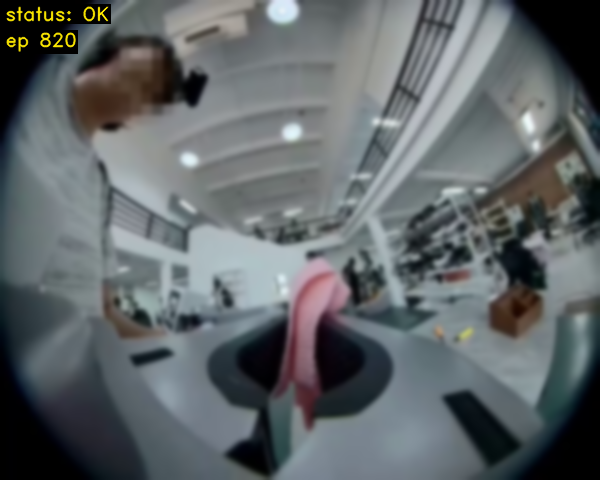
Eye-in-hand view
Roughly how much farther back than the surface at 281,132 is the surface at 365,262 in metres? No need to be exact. 2.5
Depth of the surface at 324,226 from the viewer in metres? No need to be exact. 6.3
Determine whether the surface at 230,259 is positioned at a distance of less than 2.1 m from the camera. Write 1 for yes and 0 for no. 0
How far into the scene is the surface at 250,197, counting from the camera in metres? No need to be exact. 7.1
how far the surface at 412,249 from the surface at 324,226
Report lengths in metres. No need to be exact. 4.2
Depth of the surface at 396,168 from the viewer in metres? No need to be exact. 2.1
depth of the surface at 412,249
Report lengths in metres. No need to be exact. 2.4
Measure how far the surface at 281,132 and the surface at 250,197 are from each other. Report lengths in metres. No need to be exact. 3.9
